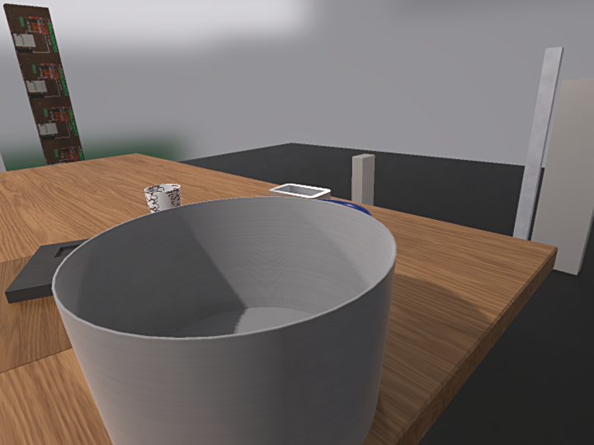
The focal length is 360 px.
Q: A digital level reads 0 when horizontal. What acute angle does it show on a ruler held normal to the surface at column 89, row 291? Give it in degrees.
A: 3 degrees
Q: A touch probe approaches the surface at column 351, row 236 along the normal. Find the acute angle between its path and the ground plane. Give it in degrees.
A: 3 degrees
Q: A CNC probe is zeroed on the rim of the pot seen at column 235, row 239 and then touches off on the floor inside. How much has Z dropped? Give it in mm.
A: 104 millimeters
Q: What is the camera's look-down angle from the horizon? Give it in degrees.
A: 20 degrees
